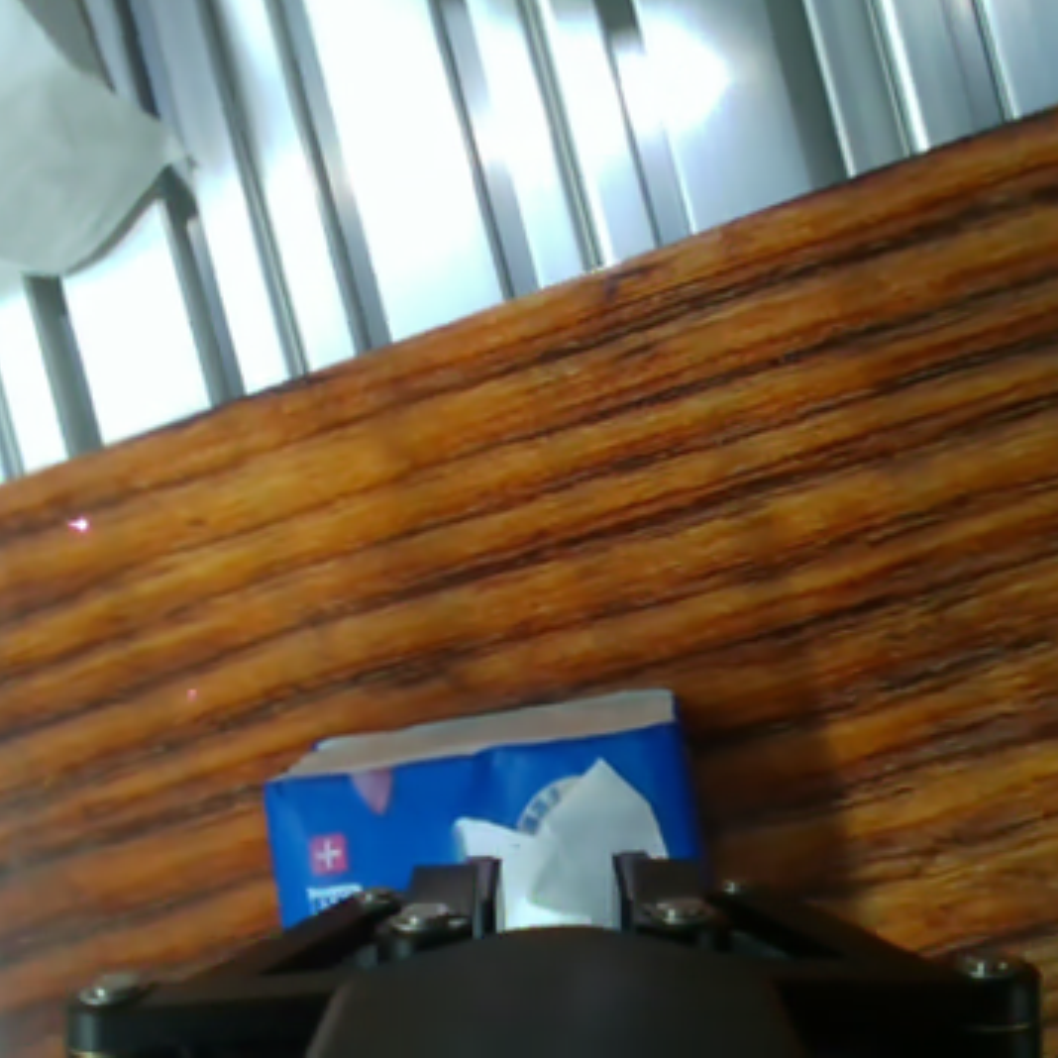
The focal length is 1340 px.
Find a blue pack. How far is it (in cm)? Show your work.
Pixel: (384, 794)
Edges: (272, 838), (688, 772)
Apparent span = sqrt((688 - 272)^2 + (838 - 772)^2) = 421 px
Real span: about 9.2 cm
Depth = focal length * real span / apparent span = 1340 * 9.2 / 421 = 29.3 cm
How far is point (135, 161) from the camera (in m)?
0.33
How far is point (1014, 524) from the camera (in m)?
0.32
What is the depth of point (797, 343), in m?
0.33
